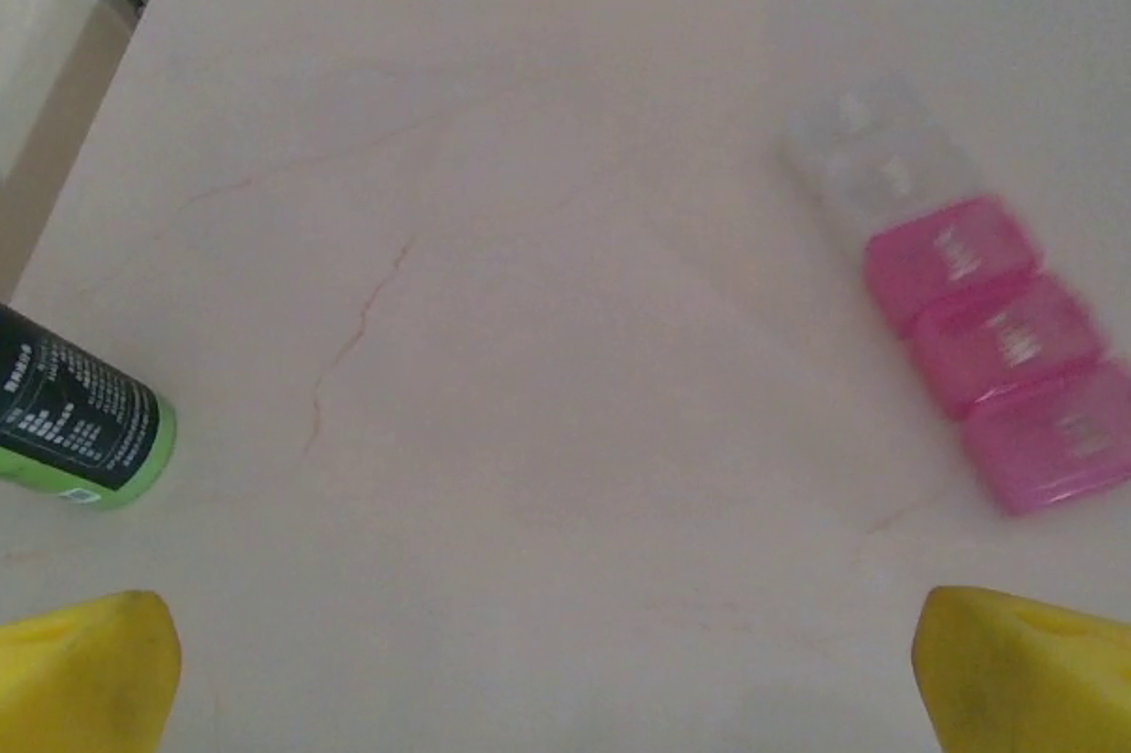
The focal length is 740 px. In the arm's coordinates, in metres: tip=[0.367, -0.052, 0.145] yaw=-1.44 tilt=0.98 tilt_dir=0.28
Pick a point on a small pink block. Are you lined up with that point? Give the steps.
Small pink block: pixel (979, 355)
Spot straight below the gripper: (641, 700)
Error right in the image ≈ 0.097 m
Error up in the image ≈ 0.077 m
Image right, in the arm's axes = (cos(yaw), sin(yaw)) = (cos(-1.44), sin(-1.44)) = (0.130, -0.991)
Image up, in the arm's axes = (-sin(yaw), cos(yaw)) = (0.991, 0.130)
Move = error right · image right + error up · image up = 0.097 · (0.130, -0.991) + 0.077 · (0.991, 0.130) = (0.089, -0.086) m
Target = tip + move = (0.367, -0.052) + (0.089, -0.086) = (0.456, -0.138) m
Length of the move = √(0.089² + (-0.086)²) = 0.124 m
Lined up (within 0.02 m)? 0.124 ≥ 0.02, so no
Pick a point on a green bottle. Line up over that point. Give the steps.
Green bottle: pixel (46, 415)
Spot straight below the gripper: (641, 700)
Error right in the image ≈ -0.179 m
Error up in the image ≈ 0.083 m
Image right, in the arm's axes = (cos(yaw), sin(yaw)) = (cos(-1.44), sin(-1.44)) = (0.130, -0.991)
Image up, in the arm's axes = (-sin(yaw), cos(yaw)) = (0.991, 0.130)
Move = error right · image right + error up · image up = -0.179 · (0.130, -0.991) + 0.083 · (0.991, 0.130) = (0.059, 0.188) m
Target = tip + move = (0.367, -0.052) + (0.059, 0.188) = (0.426, 0.136) m
Length of the move = √(0.059² + 0.188²) = 0.197 m
Lined up to begin with (within 0.02 m)? 0.197 ≥ 0.02, so no
